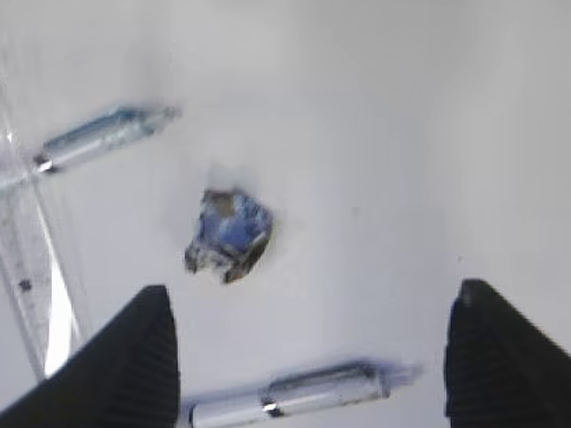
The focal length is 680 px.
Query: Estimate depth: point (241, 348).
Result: Approx. 30.2 cm
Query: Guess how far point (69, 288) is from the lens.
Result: Approx. 31.3 cm
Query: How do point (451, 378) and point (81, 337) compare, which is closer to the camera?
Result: Point (451, 378)
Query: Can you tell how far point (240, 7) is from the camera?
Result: Approx. 27.6 cm
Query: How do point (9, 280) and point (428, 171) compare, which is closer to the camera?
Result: Point (428, 171)
